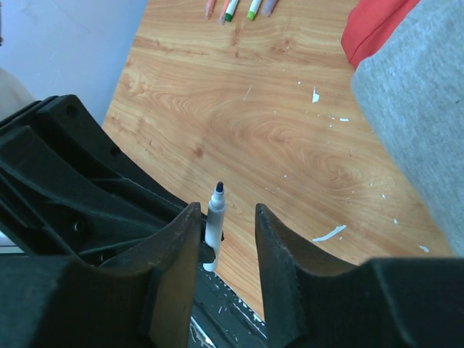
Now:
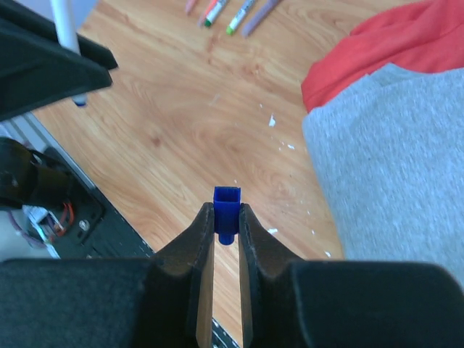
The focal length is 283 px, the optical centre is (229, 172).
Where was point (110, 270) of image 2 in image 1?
on the gripper
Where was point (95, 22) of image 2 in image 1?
[134, 56]
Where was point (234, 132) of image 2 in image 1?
[274, 121]
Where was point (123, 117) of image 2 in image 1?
[167, 137]
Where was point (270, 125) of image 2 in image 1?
[314, 101]
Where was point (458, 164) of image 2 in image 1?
out of view
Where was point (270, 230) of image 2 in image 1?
[337, 228]
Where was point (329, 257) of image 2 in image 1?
[426, 252]
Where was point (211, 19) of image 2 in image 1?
[231, 12]
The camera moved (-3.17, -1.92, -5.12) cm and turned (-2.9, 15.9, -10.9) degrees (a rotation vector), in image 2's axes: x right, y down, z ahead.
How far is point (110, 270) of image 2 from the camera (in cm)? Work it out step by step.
In image 1: it moves with the camera, so can't triangulate
Estimated depth ≈ 3.3 cm
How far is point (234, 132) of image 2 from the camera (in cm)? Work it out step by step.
In image 1: (274, 121)
Lens distortion: small
Corrected for the turn = (274, 121) rotated by (2.9, -15.9, 10.9) degrees = (206, 109)
Disparity in x = 206 − 234 = -28 px
Pixels from centre = 206 − 229 = -23 px
Depth = (focal length × move right − pixels from centre × move ahead) ÷ disparity = (283 × (-3.17) − (-23) × (-5.12)) ÷ (-28) = (-897.11 − 117.76) ÷ (-28) = -1014.87 ÷ (-28) = 36.2 cm
